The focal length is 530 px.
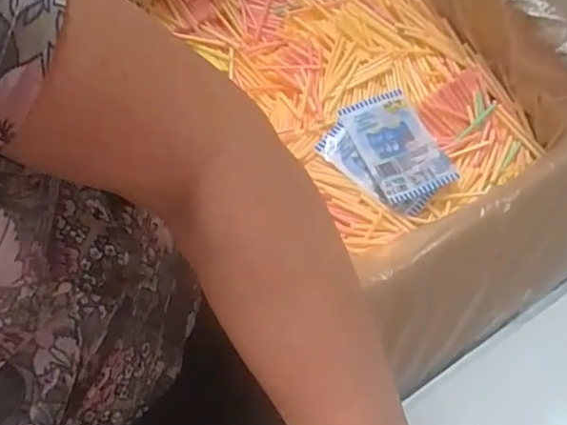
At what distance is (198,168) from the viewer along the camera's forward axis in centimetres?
21.3

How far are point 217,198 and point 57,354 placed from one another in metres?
0.116

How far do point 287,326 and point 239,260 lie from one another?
3.5 cm

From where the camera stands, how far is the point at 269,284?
0.224 m

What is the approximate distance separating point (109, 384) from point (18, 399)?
9.9 centimetres

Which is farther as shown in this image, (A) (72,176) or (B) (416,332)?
(B) (416,332)

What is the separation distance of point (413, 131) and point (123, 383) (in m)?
0.312

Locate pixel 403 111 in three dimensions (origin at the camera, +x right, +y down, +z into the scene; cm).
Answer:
(10.7, -9.1, 47.5)

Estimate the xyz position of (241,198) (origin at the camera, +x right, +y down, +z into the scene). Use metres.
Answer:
(-0.017, -0.006, 0.216)

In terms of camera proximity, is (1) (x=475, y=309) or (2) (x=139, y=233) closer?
(2) (x=139, y=233)

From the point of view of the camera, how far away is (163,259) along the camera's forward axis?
1.165ft

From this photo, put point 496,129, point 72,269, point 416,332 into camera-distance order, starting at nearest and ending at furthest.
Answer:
point 72,269, point 416,332, point 496,129

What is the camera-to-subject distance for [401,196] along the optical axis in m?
0.443

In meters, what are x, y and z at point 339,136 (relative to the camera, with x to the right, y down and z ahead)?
(0.050, -0.067, 0.469)

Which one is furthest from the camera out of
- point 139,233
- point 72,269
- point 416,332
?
point 416,332

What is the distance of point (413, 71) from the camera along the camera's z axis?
1.624ft

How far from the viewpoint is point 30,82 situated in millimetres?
171

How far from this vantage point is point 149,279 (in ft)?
1.116

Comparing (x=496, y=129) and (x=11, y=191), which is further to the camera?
(x=496, y=129)

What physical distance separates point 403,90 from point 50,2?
367mm

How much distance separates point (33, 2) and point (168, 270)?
220 millimetres

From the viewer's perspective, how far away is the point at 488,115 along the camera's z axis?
0.465 m

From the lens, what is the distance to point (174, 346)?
39.2cm
